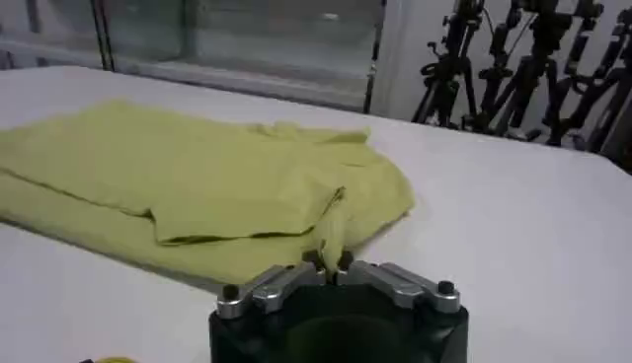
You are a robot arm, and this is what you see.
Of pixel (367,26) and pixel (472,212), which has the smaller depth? pixel (472,212)
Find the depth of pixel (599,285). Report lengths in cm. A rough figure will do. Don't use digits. twenty-eight centimetres
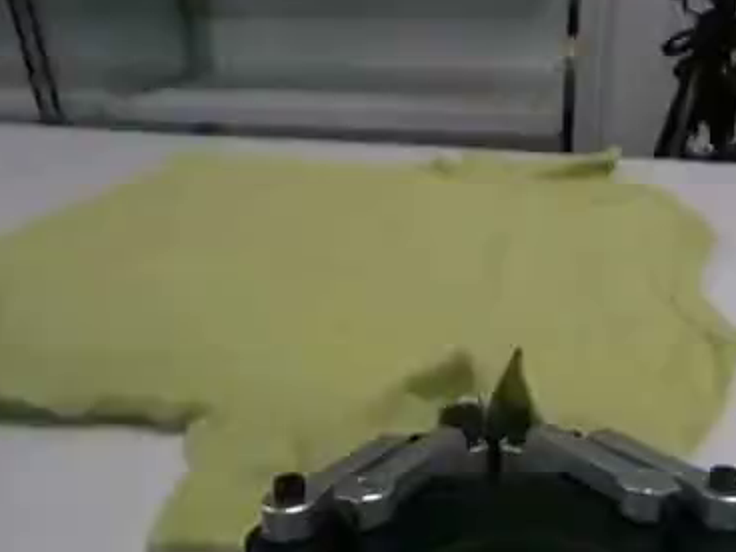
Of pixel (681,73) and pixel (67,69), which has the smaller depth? pixel (681,73)
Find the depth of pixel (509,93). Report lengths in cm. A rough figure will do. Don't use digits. one hundred twenty-three centimetres
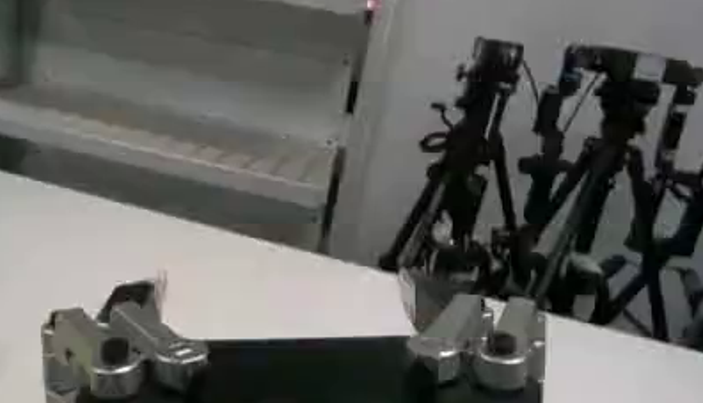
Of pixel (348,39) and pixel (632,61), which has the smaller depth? pixel (632,61)
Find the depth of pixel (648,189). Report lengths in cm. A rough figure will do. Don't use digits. one hundred twenty-seven centimetres
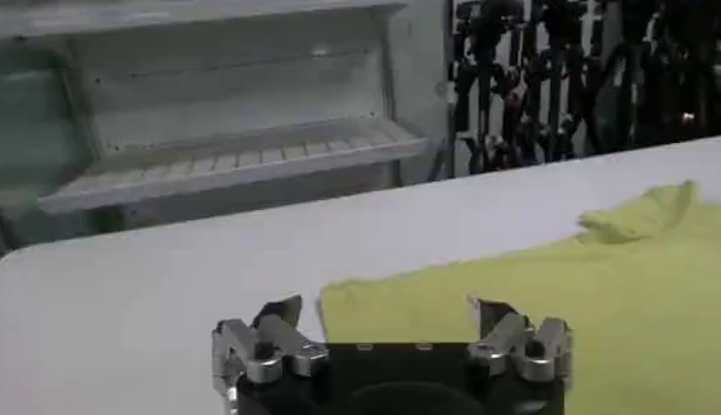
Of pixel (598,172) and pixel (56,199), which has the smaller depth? pixel (598,172)
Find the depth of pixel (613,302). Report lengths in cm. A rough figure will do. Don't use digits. thirty-one centimetres
